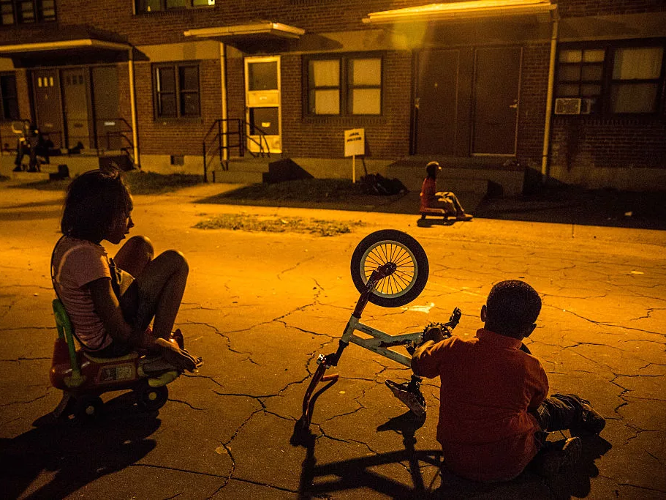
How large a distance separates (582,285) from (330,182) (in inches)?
384

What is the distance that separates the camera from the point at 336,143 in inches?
644

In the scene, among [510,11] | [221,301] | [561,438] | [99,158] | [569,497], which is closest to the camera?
[569,497]

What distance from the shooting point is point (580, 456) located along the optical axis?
3.28m

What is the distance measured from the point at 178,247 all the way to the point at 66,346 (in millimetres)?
5392

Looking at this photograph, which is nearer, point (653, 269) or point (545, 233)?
point (653, 269)

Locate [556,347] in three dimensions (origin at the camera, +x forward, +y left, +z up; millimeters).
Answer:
(4820, -1884, -819)

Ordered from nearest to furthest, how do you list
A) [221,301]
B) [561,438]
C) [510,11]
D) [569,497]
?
1. [569,497]
2. [561,438]
3. [221,301]
4. [510,11]

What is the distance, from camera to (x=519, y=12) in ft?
40.4

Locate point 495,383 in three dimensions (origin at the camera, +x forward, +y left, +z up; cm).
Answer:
(271, -77, -63)

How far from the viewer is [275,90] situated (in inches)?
673

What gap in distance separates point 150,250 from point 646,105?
13413mm

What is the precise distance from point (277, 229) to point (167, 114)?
10.7 meters

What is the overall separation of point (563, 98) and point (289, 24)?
779 centimetres

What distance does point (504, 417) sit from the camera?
2739 millimetres

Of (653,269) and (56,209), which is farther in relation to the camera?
(56,209)

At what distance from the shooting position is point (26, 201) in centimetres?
1401

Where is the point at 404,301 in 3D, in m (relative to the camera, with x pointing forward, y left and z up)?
(3.65, -0.46, -0.33)

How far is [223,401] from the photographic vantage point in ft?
12.7

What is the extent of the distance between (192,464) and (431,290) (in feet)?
12.5

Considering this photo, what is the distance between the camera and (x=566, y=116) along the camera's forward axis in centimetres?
1399

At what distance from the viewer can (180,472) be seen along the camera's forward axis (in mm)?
3096

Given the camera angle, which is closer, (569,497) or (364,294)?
(569,497)
